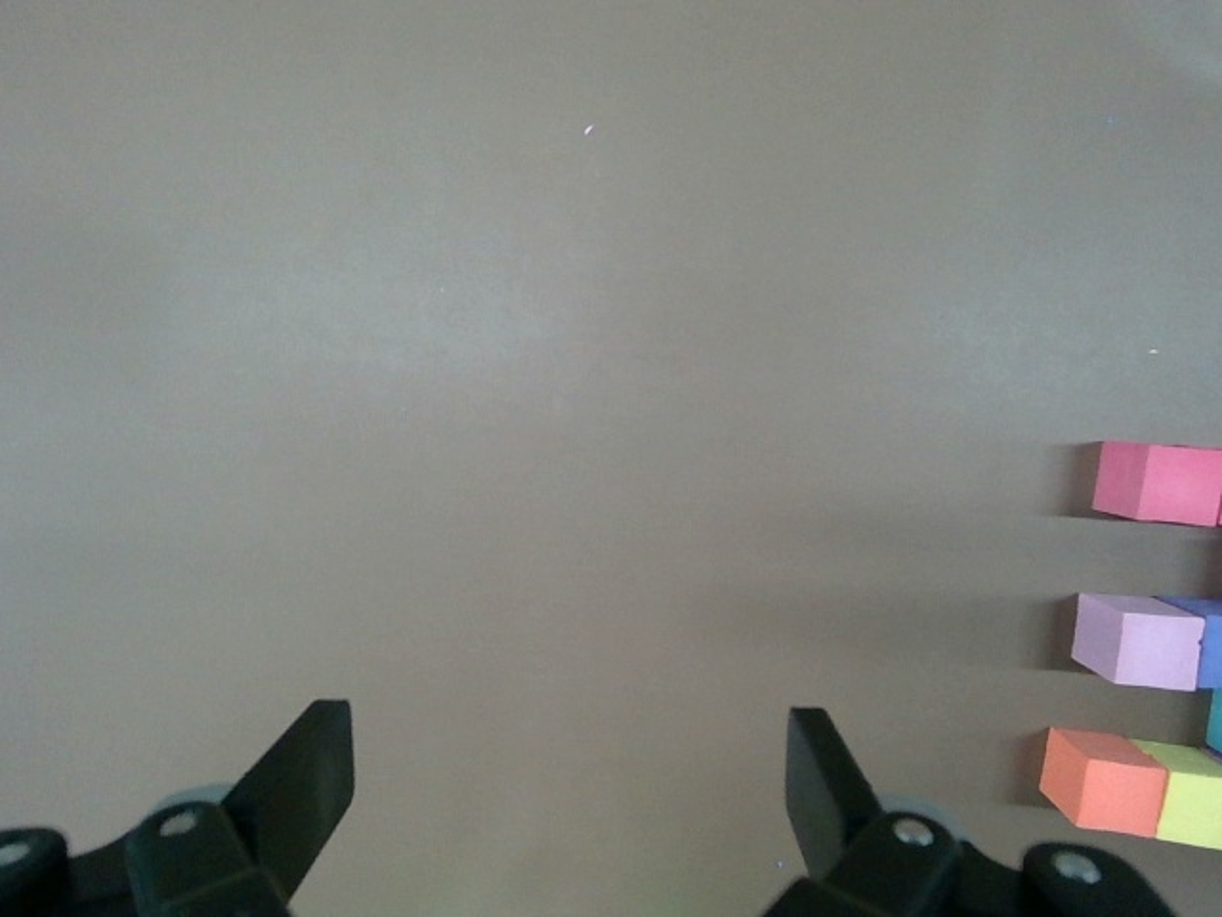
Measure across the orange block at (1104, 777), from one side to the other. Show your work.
Actual size ≈ 7.9 cm
Edges: (1097, 827), (1111, 735)
Size in pixels = √((1111 − 1097)² + (827 − 735)²) = 93 px
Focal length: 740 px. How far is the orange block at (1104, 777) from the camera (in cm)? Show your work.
Distance from the camera = focal length × actual size ÷ size in pixels = 740 × 7.9 ÷ 93 = 62.9 cm
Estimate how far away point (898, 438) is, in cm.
62.9
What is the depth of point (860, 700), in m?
0.652
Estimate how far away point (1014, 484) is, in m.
0.628
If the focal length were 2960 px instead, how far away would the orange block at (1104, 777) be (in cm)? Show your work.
Distance from the camera = focal length × actual size ÷ size in pixels = 2960 × 7.9 ÷ 93 = 251.4 cm
